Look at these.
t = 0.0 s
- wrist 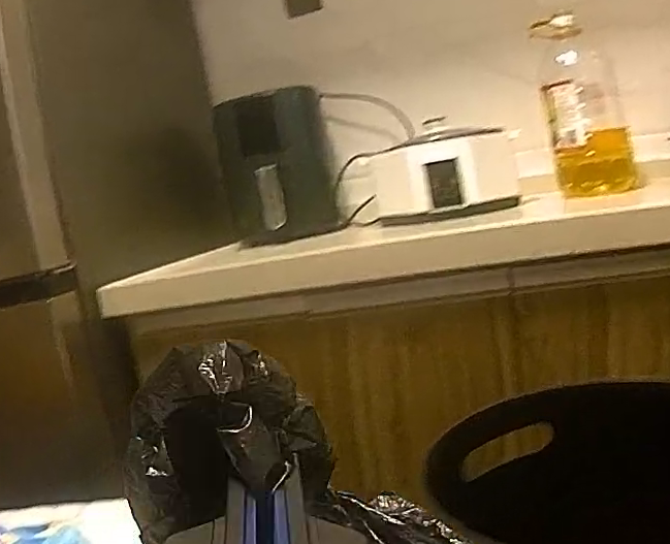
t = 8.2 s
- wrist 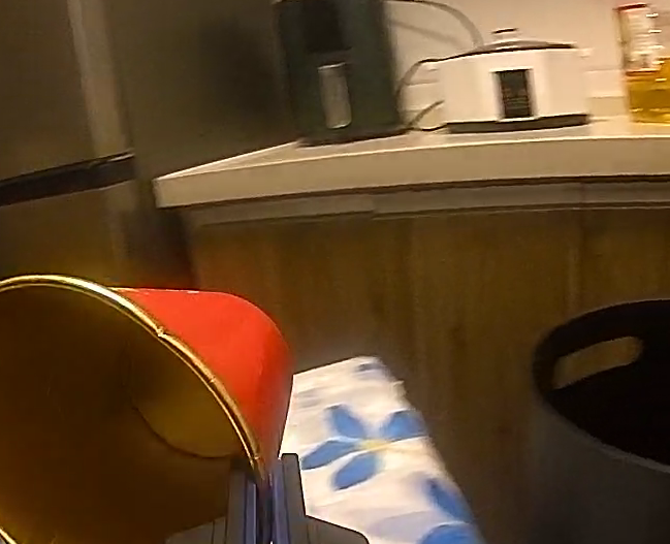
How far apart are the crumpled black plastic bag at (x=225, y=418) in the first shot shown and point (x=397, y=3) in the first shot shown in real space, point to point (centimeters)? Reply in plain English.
The vector from the crumpled black plastic bag at (x=225, y=418) in the first shot shown to point (x=397, y=3) in the first shot shown has a length of 139 cm.

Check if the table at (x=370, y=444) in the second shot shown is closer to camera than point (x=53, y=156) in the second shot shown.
yes

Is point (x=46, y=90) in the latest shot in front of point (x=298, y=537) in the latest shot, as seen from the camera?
no

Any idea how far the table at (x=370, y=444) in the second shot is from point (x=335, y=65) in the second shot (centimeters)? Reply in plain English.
The 3D distance between the table at (x=370, y=444) in the second shot and point (x=335, y=65) in the second shot comes to 86 cm.

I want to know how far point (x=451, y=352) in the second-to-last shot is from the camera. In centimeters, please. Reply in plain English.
From where the picture was taken, point (x=451, y=352) in the second-to-last shot is about 87 cm away.

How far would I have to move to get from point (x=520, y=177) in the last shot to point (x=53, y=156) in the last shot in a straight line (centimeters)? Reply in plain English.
Taking depth into account, point (x=520, y=177) in the last shot and point (x=53, y=156) in the last shot are 68 cm apart.

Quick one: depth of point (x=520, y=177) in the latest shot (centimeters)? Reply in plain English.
Looking through the camera, point (x=520, y=177) in the latest shot is about 80 cm away.

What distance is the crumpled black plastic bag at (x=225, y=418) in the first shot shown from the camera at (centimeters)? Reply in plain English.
Judging by eye, the crumpled black plastic bag at (x=225, y=418) in the first shot shown is 12 cm from the camera.

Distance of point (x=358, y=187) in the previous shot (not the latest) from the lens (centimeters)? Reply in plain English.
Point (x=358, y=187) in the previous shot (not the latest) appears at a camera distance of 136 cm.

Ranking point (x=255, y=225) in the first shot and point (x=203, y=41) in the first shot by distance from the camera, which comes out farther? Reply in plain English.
Depth comparison of point (x=255, y=225) in the first shot and point (x=203, y=41) in the first shot: the farther is point (x=203, y=41) in the first shot.

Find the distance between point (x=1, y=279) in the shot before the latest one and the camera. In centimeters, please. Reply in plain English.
The distance between the lens and point (x=1, y=279) in the shot before the latest one is 91 cm.

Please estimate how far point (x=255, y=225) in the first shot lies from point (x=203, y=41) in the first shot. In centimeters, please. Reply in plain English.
The real-world distance between point (x=255, y=225) in the first shot and point (x=203, y=41) in the first shot is approximately 58 cm.

